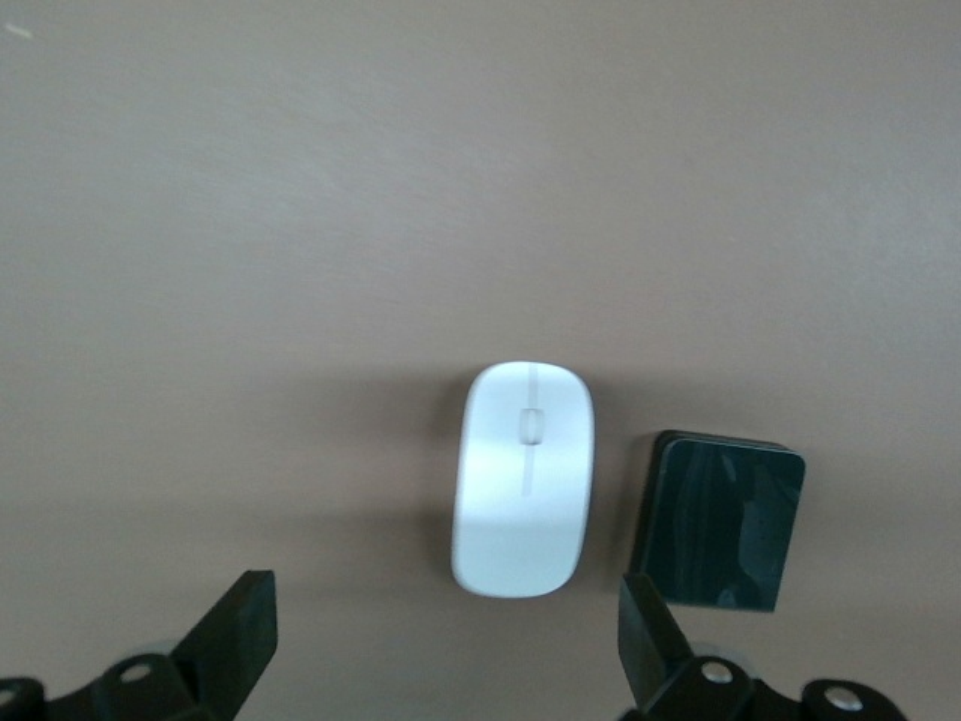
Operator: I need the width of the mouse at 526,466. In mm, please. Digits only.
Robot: 60
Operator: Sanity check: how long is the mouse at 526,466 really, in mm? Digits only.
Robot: 114
